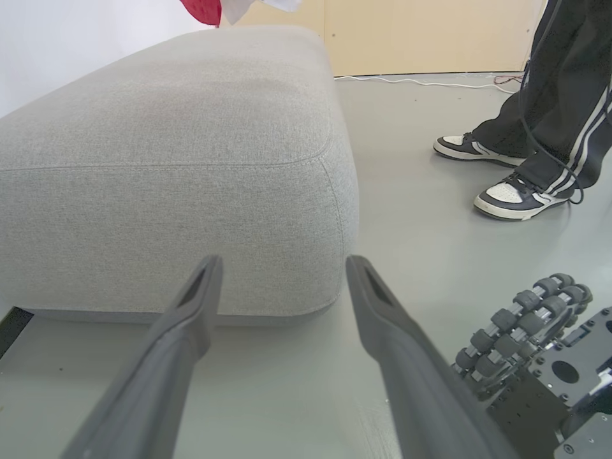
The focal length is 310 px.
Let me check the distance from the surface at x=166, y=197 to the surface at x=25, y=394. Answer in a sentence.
A string stretched from the surface at x=166, y=197 to the surface at x=25, y=394 would measure 43.3 centimetres.
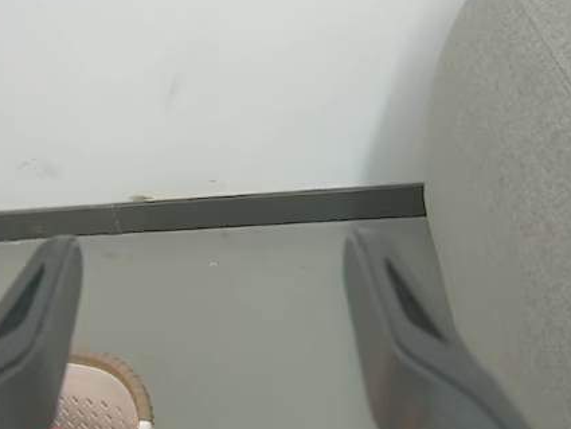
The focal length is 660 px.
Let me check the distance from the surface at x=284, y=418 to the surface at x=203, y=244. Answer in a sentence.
A string stretched from the surface at x=284, y=418 to the surface at x=203, y=244 would measure 24.3 centimetres.
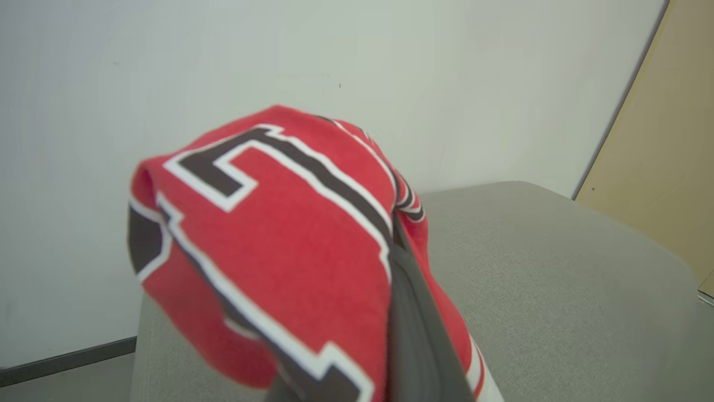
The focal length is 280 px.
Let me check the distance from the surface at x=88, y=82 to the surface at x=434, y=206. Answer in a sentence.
A string stretched from the surface at x=88, y=82 to the surface at x=434, y=206 would measure 55.7 centimetres.
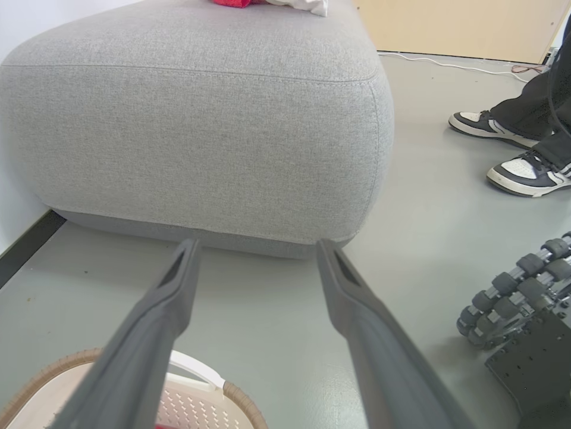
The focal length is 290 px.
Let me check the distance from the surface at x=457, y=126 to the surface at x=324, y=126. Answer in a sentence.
A string stretched from the surface at x=457, y=126 to the surface at x=324, y=126 would measure 84.5 centimetres.
